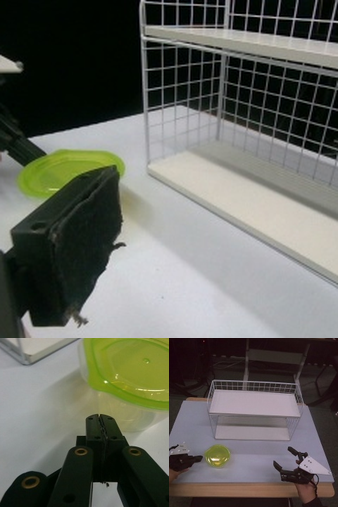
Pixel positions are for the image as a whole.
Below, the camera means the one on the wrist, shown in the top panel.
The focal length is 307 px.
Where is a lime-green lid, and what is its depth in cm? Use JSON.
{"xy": [66, 169], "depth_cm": 33.5}
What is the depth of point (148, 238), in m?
0.33
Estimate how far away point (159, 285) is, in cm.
27.6
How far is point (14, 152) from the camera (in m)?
0.36
